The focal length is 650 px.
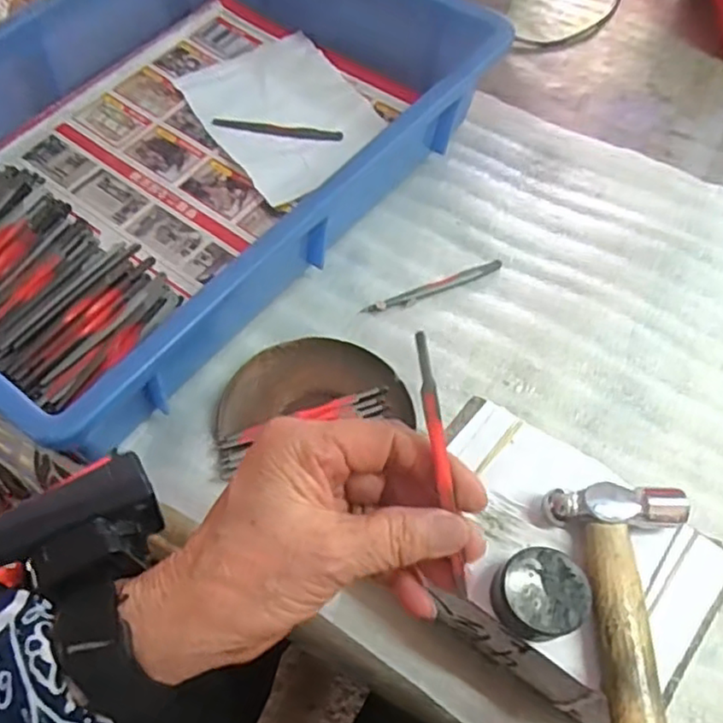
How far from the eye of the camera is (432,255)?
18.82 inches

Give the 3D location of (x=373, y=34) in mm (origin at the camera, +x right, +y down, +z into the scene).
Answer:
(7, -260, 558)

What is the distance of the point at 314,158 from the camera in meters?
0.510

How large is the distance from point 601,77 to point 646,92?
4.0 cm

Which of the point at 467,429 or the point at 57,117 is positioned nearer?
the point at 467,429

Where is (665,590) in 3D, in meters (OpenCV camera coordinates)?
(0.138, 0.106, 0.308)

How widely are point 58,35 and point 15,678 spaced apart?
460 mm

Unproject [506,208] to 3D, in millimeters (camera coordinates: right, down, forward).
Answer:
(104, -110, 509)

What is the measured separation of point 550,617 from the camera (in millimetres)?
277

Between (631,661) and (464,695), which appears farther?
(464,695)

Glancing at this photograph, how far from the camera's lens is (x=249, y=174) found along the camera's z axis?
1.603ft

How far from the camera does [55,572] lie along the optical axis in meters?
0.212

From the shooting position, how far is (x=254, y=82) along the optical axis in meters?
0.554

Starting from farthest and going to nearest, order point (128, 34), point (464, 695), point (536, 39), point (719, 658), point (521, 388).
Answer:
1. point (536, 39)
2. point (128, 34)
3. point (521, 388)
4. point (719, 658)
5. point (464, 695)

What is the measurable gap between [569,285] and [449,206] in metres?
0.105

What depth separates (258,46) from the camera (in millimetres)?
580

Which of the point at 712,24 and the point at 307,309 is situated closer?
the point at 307,309

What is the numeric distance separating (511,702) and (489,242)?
11.93 inches

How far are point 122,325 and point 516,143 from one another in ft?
1.120

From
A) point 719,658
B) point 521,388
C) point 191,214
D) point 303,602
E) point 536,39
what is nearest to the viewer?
point 303,602

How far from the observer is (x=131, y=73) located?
54.5cm

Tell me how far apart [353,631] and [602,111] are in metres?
0.471

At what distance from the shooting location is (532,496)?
324 millimetres
